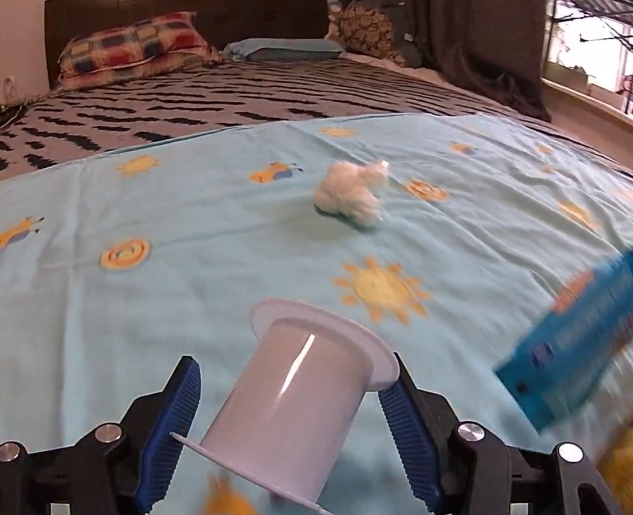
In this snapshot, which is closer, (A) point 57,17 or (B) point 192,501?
(B) point 192,501

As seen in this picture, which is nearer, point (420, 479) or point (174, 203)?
point (420, 479)

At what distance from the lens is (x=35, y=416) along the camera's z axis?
0.440 ft

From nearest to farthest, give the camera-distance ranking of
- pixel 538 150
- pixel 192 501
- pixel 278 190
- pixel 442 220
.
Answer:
pixel 192 501 < pixel 442 220 < pixel 278 190 < pixel 538 150

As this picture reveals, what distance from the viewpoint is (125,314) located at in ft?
0.660

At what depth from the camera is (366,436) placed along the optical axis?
0.491 ft

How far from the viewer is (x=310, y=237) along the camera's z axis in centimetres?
28.3

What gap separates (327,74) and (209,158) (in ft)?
2.889

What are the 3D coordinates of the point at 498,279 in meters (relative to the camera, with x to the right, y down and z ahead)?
(0.134, 0.015, 0.243)

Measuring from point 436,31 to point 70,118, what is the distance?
1.390 m

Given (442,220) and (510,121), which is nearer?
(442,220)

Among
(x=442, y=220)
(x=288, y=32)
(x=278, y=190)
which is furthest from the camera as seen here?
(x=288, y=32)

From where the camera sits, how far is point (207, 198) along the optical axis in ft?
1.100

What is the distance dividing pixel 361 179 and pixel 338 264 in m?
0.083

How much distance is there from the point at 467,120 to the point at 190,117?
55.2cm

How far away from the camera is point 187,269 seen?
0.793 ft

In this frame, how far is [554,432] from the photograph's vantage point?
0.150m

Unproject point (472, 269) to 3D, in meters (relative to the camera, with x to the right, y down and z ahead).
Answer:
(0.117, 0.008, 0.255)

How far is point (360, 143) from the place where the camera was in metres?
0.463

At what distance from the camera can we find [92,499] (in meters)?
0.046

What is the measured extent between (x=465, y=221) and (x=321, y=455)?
27.7 cm

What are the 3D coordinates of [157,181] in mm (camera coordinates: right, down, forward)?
(-175, -86, 369)

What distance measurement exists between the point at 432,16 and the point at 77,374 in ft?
5.459
